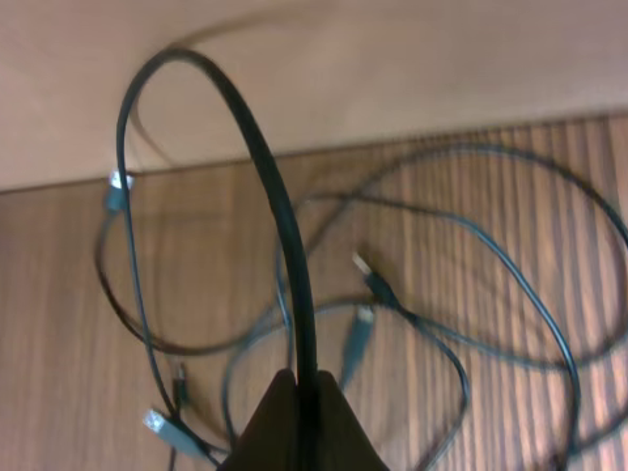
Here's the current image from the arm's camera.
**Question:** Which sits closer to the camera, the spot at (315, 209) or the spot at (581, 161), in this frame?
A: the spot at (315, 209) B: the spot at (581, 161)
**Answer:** B

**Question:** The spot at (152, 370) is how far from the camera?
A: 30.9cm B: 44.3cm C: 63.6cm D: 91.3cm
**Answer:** A

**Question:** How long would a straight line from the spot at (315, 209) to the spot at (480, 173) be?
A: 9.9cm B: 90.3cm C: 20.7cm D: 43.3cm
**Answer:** A

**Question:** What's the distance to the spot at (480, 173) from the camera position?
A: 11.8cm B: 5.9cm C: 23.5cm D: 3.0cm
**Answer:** C

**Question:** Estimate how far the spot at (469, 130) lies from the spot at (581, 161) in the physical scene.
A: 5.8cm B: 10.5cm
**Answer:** A

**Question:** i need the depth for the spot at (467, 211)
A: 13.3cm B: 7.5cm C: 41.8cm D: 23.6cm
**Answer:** D

